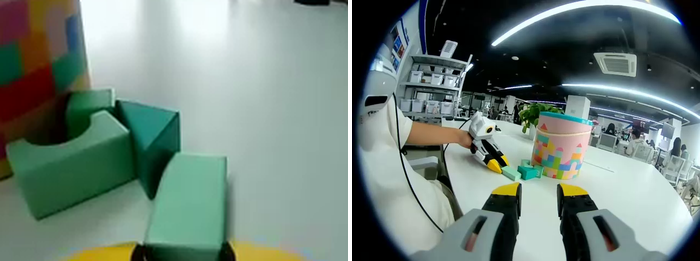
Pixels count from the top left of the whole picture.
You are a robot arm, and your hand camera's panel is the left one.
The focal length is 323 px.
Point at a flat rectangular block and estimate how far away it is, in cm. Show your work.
Pixel: (189, 208)
Endpoints: (153, 208), (225, 214)
Size in the image = √((225 - 153)² + (214 - 208)²) = 72 px
True size ≈ 3.0 cm
Depth = focal length · true size / size in the image = 323 · 3.0 / 72 = 13.5 cm
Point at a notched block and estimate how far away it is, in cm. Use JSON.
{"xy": [69, 164], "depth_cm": 14.2}
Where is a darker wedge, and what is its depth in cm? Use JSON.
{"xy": [155, 135], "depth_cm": 15.4}
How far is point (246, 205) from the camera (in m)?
0.152
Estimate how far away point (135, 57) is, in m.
0.341
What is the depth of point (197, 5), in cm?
59.7
